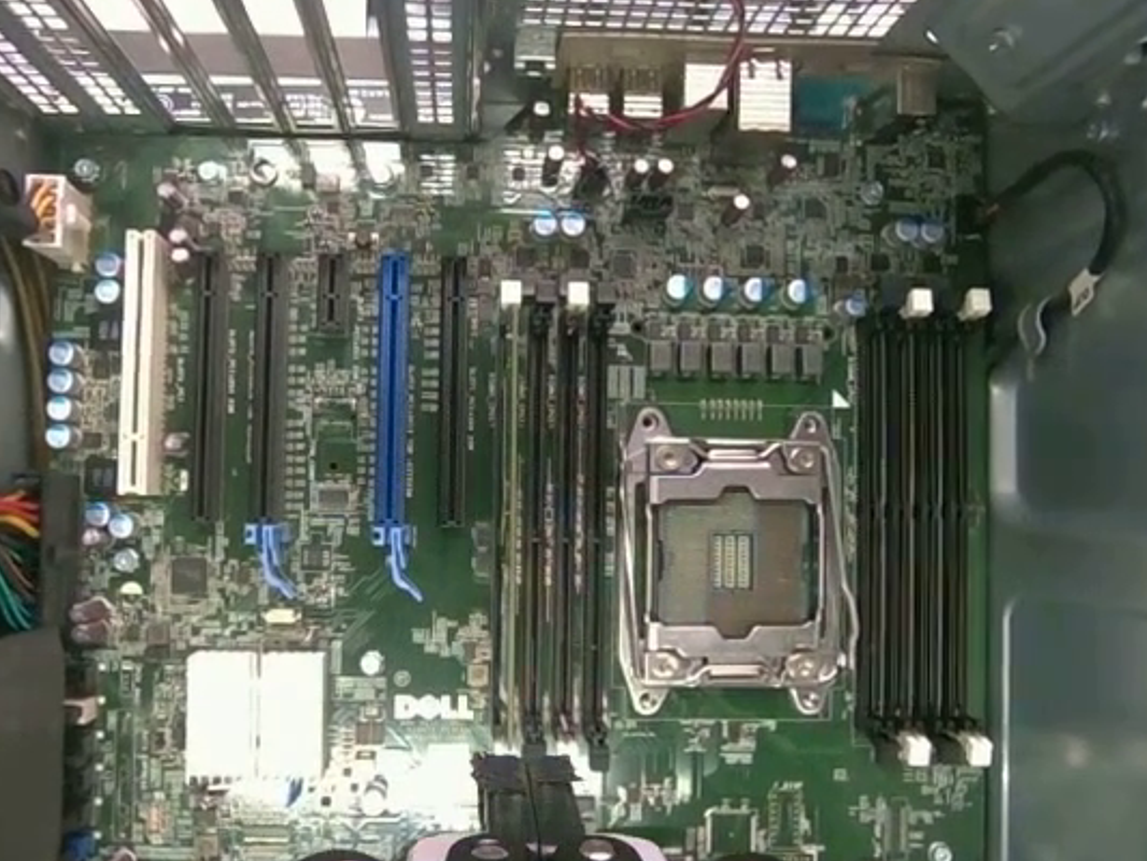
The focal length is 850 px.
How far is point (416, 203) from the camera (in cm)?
29.7
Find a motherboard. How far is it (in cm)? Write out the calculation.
Position in the image: (517, 446)
Edges: (84, 531), (984, 516)
Size in pixels = sqrt((984 - 84)^2 + (531 - 516)^2) = 900 px
Physical size ≈ 31.1 cm
Depth = focal length * physical size / size in pixels = 850 * 31.1 / 900 = 29.4 cm
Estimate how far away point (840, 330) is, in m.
0.300
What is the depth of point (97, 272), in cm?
29.2
